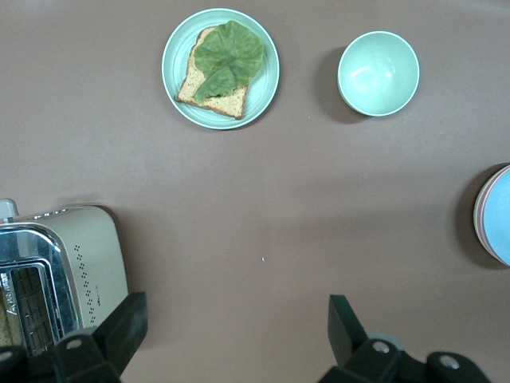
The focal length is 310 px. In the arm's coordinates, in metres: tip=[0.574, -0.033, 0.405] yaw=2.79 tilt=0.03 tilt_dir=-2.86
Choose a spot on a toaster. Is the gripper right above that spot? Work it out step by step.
Toaster: pixel (62, 274)
Where the gripper would land: (246, 214)
Error right in the picture ~ -0.236 m
Error up in the picture ~ -0.054 m
Picture right, in the arm's axes = (cos(yaw), sin(yaw)) = (cos(2.79), sin(2.79)) = (-0.939, 0.344)
Picture up, in the arm's axes = (-sin(yaw), cos(yaw)) = (-0.344, -0.939)
Move = error right * picture right + error up * picture up = -0.236 * (-0.939, 0.344) + (-0.054) * (-0.344, -0.939) = (0.240, -0.030) m
Target = tip + move = (0.574, -0.033) + (0.240, -0.030) = (0.814, -0.063) m
Length of the move = sqrt(0.240**2 + (-0.030)**2) = 0.242 m
Lined up (within 0.02 m)? 0.242 >= 0.02, so no
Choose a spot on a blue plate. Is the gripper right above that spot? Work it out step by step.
Blue plate: pixel (263, 87)
Where the gripper would land: (246, 214)
Error right in the picture ~ 0.034 m
Error up in the picture ~ 0.223 m
Picture right, in the arm's axes = (cos(yaw), sin(yaw)) = (cos(2.79), sin(2.79)) = (-0.939, 0.344)
Picture up, in the arm's axes = (-sin(yaw), cos(yaw)) = (-0.344, -0.939)
Move = error right * picture right + error up * picture up = 0.034 * (-0.939, 0.344) + 0.223 * (-0.344, -0.939) = (-0.109, -0.198) m
Target = tip + move = (0.574, -0.033) + (-0.109, -0.198) = (0.465, -0.231) m
Length of the move = sqrt((-0.109)**2 + (-0.198)**2) = 0.226 m
Lined up (within 0.02 m)? 0.226 >= 0.02, so no
